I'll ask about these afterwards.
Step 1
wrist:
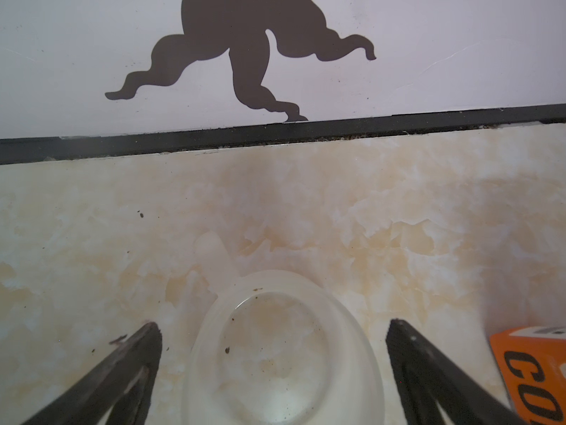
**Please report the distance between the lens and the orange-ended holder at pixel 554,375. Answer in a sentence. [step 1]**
It's 14.8 centimeters away.

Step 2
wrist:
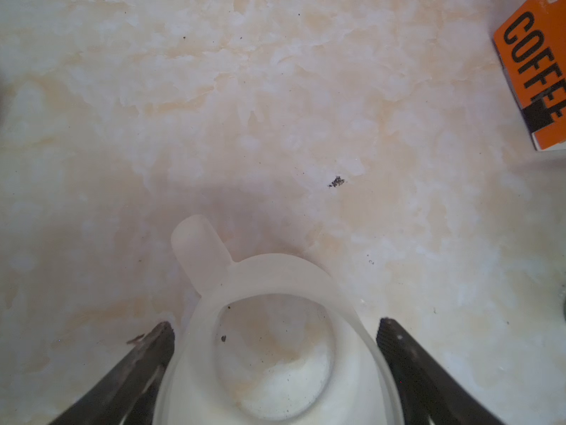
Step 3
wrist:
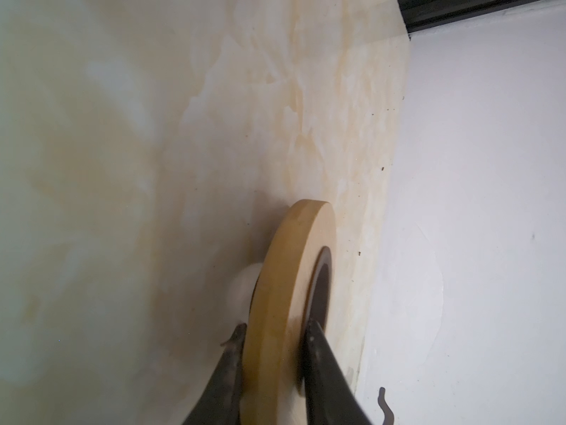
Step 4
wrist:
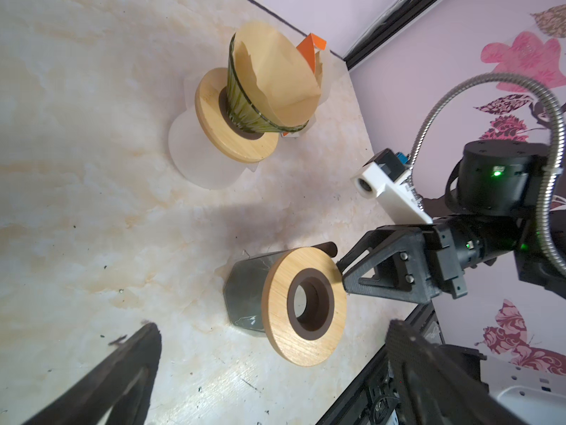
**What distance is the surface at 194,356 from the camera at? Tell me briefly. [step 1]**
Estimated at 16.5 centimeters.

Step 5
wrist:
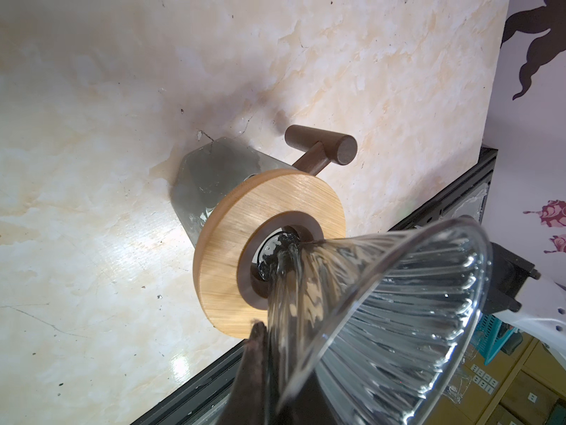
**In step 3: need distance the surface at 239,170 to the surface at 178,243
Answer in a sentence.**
I'd say 3.7 centimeters.

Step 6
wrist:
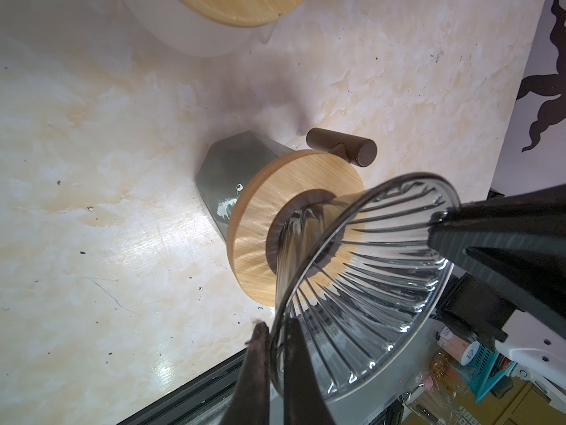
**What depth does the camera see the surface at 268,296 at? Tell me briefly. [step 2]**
16.1 centimeters from the camera.

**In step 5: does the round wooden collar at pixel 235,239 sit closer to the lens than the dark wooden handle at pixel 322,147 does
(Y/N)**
Y

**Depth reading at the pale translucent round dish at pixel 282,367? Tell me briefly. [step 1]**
Roughly 16.8 centimeters.

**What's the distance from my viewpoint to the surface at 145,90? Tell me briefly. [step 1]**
Roughly 21.3 centimeters from the viewpoint.

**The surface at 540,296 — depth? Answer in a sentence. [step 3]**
Its depth is about 26.0 centimeters.

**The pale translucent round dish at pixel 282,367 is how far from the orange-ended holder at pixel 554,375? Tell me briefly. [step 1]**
Best guess: 15.9 centimeters.

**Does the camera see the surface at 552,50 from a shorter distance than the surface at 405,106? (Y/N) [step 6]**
N

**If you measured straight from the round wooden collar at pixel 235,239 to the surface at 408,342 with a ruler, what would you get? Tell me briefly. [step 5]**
roughly 9.7 centimeters

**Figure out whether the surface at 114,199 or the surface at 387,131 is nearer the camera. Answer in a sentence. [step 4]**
The surface at 114,199 sits closer.

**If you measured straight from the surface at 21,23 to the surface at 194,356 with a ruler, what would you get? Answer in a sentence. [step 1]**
The distance is about 25.3 centimeters.

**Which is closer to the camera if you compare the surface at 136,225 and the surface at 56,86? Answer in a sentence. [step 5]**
That would be the surface at 56,86.

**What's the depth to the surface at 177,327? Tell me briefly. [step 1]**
Close to 17.0 centimeters.

